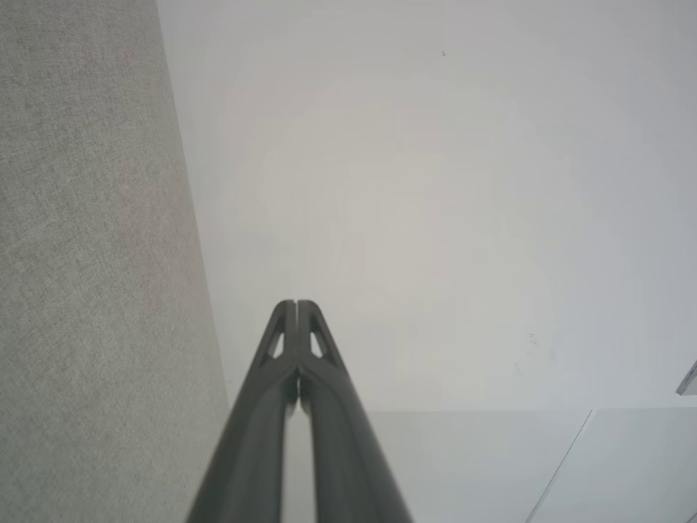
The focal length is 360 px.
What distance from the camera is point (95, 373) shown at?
0.197m

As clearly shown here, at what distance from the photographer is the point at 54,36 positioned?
16.2cm

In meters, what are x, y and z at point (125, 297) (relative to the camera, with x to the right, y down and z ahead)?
(-0.156, 0.026, 0.229)

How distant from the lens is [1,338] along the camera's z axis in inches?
5.24

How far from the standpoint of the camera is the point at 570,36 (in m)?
0.448

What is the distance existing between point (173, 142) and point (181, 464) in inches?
12.65

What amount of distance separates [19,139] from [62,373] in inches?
4.75

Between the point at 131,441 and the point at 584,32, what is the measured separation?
2.105 ft

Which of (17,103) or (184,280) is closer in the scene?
(17,103)

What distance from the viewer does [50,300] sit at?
0.160 meters

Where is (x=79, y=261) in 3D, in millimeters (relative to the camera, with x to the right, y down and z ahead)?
(-153, 0, 181)

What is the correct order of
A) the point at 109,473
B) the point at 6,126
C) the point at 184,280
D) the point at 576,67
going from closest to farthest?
the point at 6,126, the point at 109,473, the point at 184,280, the point at 576,67

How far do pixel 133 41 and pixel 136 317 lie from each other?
218 millimetres

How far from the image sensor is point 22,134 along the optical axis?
142 mm

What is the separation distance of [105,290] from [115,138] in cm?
10.5

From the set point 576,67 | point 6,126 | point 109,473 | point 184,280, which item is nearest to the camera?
point 6,126

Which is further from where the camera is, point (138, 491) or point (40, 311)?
point (138, 491)

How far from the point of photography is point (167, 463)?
30.0 centimetres

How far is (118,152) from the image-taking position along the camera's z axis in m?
0.223

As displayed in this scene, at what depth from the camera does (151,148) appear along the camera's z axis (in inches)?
10.83

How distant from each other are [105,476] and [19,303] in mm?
139

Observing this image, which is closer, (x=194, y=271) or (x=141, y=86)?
(x=141, y=86)

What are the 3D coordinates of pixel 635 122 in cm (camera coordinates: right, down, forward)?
(38.9, -18.9, 50.8)
